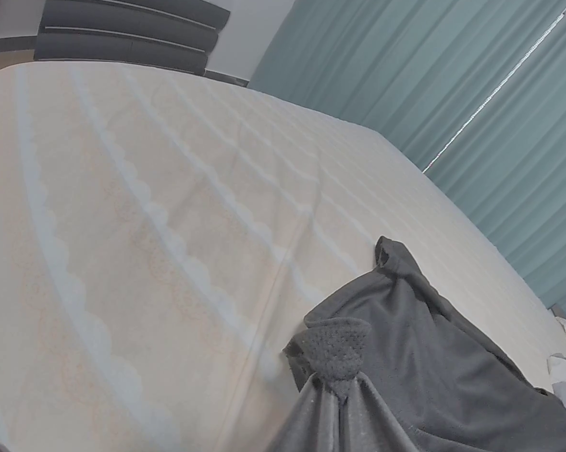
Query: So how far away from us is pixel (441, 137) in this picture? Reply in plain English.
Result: Roughly 1.286m.
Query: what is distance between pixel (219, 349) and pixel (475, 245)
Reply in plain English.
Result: About 0.906m.
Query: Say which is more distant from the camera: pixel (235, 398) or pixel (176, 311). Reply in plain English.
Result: I'd go with pixel (176, 311).
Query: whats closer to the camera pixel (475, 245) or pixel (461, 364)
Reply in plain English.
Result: Pixel (461, 364) is the nearer one.
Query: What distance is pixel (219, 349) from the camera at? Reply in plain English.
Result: Roughly 0.142m.
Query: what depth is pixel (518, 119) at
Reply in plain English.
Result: Roughly 0.965m.
